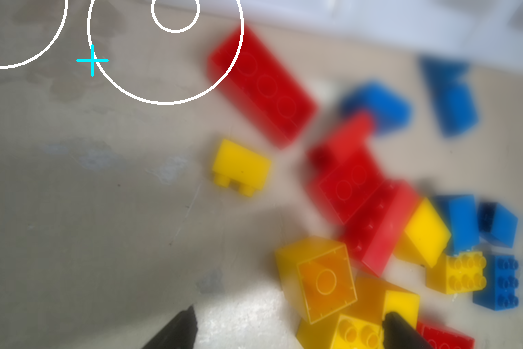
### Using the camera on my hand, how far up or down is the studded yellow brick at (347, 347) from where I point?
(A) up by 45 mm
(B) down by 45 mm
(B)

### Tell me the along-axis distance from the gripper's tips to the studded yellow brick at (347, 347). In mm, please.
20 mm.

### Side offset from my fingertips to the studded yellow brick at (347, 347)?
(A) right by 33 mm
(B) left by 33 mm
(A)

